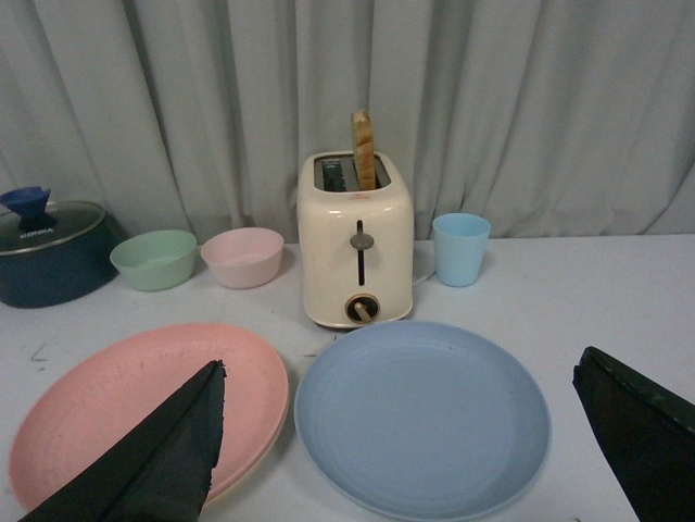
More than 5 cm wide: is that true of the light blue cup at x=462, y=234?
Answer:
Yes.
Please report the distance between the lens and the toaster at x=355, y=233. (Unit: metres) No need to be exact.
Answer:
Depth: 0.45 m.
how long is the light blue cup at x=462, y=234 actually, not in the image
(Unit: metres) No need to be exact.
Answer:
Approximately 0.10 m.
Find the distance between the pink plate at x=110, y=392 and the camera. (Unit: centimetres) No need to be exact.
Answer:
That's 43 cm.
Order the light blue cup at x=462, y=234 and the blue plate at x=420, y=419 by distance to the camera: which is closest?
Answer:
The blue plate is closest.
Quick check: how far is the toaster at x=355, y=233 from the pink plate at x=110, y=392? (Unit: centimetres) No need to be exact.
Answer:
Roughly 29 cm in a straight line.
